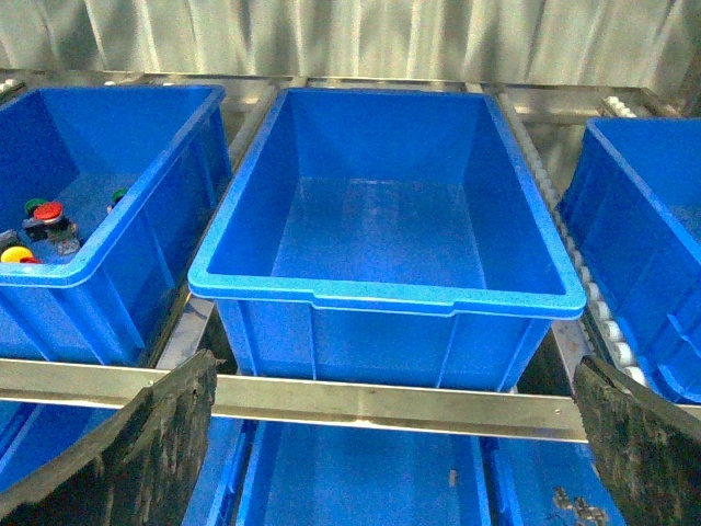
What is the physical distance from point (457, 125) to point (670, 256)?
0.408 m

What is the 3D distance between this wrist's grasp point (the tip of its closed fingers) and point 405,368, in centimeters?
36.3

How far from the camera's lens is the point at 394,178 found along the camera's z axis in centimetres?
83.3

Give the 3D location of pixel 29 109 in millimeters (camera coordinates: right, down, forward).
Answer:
(-541, -270, 731)

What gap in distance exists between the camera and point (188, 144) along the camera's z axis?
1.960 feet

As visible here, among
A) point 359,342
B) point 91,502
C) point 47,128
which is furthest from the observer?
point 47,128

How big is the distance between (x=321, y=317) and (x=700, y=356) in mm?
372

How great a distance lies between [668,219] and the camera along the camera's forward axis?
0.472 meters

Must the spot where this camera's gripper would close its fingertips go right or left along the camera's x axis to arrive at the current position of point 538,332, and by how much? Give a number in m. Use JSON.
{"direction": "right", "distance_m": 0.164}

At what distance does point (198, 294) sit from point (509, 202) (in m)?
0.391

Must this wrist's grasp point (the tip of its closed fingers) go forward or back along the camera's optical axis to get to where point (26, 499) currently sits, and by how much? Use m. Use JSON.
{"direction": "back", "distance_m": 0.045}

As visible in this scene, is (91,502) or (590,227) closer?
(91,502)

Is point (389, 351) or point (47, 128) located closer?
point (389, 351)

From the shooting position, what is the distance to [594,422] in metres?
0.092

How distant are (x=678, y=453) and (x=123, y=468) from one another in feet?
0.294

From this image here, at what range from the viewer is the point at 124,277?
459mm

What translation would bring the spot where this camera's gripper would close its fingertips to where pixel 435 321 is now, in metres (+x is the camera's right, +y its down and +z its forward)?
(0.069, 0.026, 0.296)

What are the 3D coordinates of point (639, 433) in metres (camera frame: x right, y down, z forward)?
(0.053, 0.030, 0.080)

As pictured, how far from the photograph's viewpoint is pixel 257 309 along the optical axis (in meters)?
0.403

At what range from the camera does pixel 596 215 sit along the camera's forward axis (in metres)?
0.606

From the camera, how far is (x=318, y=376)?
1.542 feet

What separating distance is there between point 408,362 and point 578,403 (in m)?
0.352

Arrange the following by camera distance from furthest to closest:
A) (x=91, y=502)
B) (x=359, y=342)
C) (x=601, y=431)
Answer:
1. (x=359, y=342)
2. (x=601, y=431)
3. (x=91, y=502)

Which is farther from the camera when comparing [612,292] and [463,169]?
[463,169]

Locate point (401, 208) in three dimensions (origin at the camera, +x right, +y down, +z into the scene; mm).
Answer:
(91, -106, 770)

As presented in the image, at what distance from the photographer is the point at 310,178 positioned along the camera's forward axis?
0.848 metres
